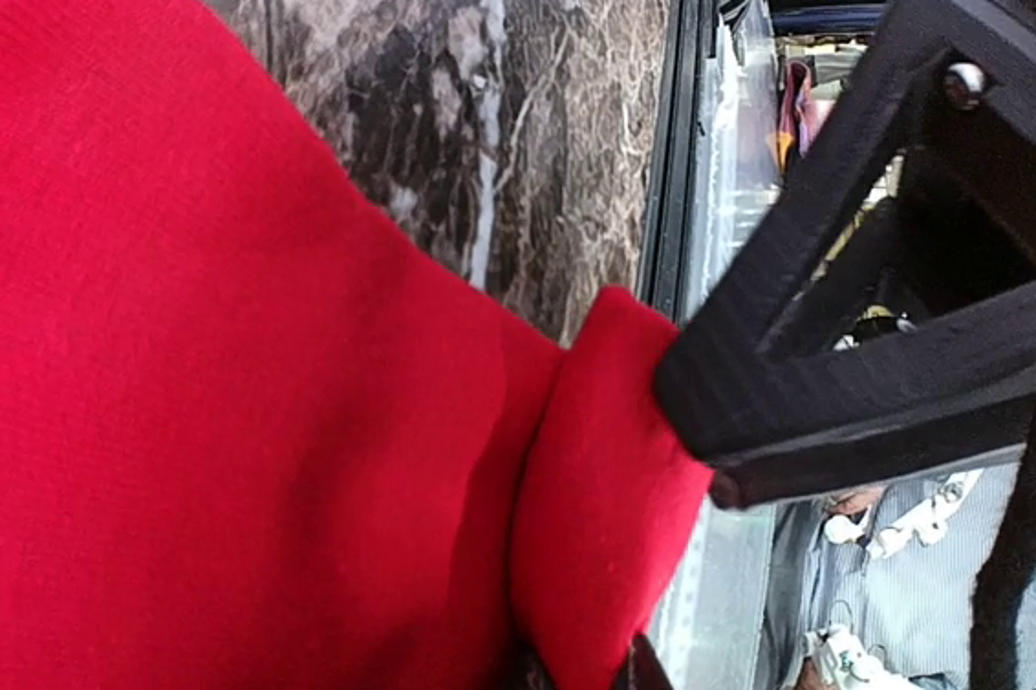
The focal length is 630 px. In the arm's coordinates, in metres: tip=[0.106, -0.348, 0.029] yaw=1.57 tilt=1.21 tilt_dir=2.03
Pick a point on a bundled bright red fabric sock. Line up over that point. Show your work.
Bundled bright red fabric sock: pixel (306, 480)
Spot straight below the gripper: (495, 636)
Offset right in the image ≈ -0.039 m
Offset up in the image ≈ 0.036 m
Image right, in the arm's axes = (cos(yaw), sin(yaw)) = (cos(1.57), sin(1.57)) = (0.001, 1.000)
Image up, in the arm's axes = (-sin(yaw), cos(yaw)) = (-1.000, 0.001)
Move = offset right · image right + offset up · image up = -0.039 · (0.001, 1.000) + 0.036 · (-1.000, 0.001) = (-0.036, -0.039) m
Target = tip + move = (0.106, -0.348) + (-0.036, -0.039) = (0.070, -0.387) m
Distance to move = √((-0.036)² + (-0.039)²) = 0.053 m
Lined up to begin with (within 0.02 m)? 0.053 ≥ 0.02, so no
